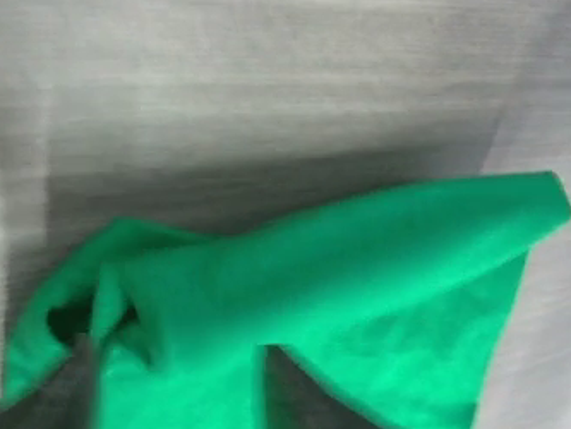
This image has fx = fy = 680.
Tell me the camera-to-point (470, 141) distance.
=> 28.9 centimeters
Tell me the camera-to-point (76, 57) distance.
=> 16.9 centimeters
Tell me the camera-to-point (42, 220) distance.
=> 18.3 centimeters
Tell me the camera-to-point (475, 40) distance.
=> 26.1 centimeters
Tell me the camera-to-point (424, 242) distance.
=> 22.3 centimeters
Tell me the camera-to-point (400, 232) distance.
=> 22.1 centimeters
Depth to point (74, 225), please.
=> 19.1 centimeters
